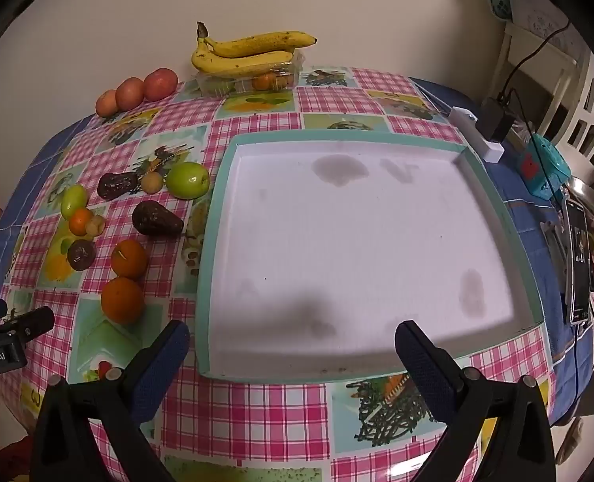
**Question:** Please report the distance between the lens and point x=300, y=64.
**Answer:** 13.0 in

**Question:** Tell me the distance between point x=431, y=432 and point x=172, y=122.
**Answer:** 19.1 in

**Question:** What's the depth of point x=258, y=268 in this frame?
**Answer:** 7.5 in

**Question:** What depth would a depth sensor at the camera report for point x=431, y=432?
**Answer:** 4.6 in

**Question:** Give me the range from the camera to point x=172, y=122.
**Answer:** 12.4 in

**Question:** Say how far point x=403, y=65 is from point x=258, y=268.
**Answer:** 22.4 in

